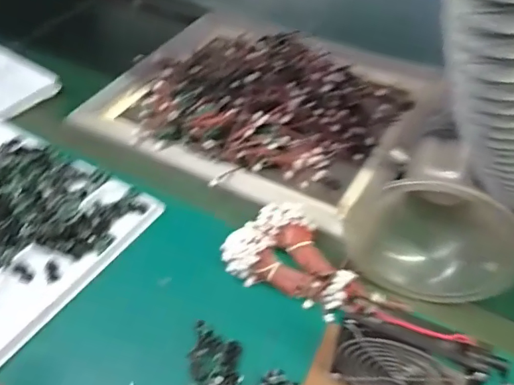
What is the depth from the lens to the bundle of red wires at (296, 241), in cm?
56.8
